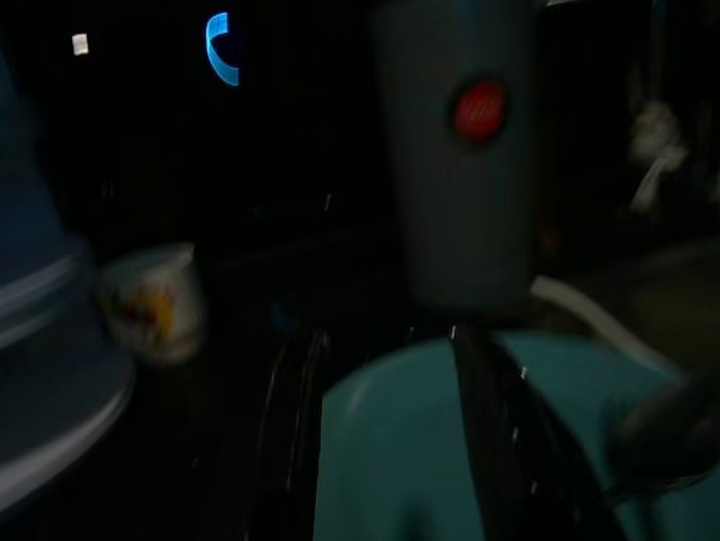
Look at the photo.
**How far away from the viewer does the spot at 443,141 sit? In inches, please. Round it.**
roughly 14 inches

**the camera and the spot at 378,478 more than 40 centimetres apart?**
no

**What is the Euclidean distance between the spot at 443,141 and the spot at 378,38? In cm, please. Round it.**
roughly 9 centimetres

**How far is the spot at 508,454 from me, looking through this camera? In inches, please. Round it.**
roughly 3 inches

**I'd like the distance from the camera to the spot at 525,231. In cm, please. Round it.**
roughly 41 centimetres

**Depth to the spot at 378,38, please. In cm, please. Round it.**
roughly 36 centimetres

